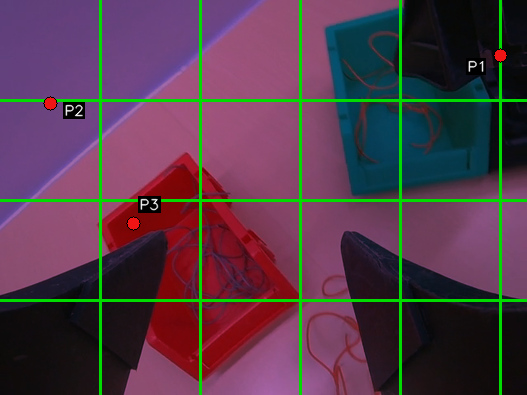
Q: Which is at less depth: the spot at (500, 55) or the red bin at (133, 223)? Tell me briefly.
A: The spot at (500, 55) is in front.
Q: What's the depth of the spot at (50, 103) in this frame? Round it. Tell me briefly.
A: That's 42cm.
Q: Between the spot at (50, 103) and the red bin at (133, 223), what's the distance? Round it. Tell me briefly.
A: It's about 23cm.
